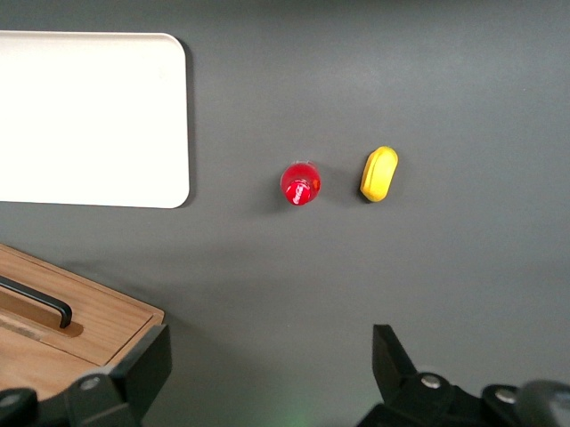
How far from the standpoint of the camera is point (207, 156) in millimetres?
549

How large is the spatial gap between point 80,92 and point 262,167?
310 millimetres

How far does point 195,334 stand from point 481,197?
0.536m

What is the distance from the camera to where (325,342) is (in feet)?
1.979

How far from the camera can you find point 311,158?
541 mm

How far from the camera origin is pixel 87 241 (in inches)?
23.16

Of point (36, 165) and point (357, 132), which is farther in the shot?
point (36, 165)

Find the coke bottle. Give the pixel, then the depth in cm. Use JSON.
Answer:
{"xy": [301, 183], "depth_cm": 37.2}

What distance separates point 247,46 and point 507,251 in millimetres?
524

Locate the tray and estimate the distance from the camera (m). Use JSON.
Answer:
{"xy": [90, 116], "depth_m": 0.543}

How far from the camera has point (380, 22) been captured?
19.60 inches

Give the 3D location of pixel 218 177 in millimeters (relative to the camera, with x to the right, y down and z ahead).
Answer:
(-114, -59, 555)

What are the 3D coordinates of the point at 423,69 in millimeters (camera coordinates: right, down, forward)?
(200, -215, 507)

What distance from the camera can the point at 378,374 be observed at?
0.415 feet

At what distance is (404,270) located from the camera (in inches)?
22.45

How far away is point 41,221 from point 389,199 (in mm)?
590

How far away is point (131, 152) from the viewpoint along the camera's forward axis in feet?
1.809

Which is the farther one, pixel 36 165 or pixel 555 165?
pixel 36 165
